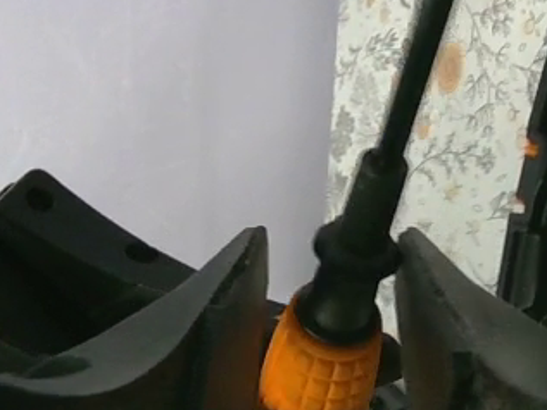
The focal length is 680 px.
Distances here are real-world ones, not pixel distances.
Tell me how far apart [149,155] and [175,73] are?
93 millimetres

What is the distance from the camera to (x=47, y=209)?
0.203 m

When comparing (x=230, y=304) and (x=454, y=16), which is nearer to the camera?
(x=230, y=304)

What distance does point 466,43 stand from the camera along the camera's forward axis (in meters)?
0.455

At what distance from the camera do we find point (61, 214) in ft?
0.656

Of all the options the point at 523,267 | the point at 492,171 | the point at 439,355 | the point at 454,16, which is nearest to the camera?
the point at 439,355

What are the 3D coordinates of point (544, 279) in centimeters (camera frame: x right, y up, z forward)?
(13.8, -3.8, 33.7)

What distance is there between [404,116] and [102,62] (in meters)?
0.641

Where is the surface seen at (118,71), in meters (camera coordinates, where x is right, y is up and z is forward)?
(-0.161, 0.140, 0.712)

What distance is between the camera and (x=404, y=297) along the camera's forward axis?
134 mm

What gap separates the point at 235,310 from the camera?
0.111 metres

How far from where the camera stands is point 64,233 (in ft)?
0.644

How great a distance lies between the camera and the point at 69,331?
201 millimetres

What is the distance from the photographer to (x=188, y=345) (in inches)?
3.40

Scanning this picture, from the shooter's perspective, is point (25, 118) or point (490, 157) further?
point (25, 118)

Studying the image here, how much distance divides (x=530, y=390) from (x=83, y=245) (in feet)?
0.511

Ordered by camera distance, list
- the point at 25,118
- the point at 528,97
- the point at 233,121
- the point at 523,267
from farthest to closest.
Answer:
the point at 233,121, the point at 25,118, the point at 528,97, the point at 523,267

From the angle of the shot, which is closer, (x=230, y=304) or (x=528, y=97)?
(x=230, y=304)

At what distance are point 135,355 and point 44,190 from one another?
0.131 meters

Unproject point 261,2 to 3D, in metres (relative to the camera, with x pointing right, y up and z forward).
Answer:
(-0.013, 0.224, 0.738)

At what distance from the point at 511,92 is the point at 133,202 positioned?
450 millimetres

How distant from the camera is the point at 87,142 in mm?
715

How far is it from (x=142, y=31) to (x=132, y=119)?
0.305ft
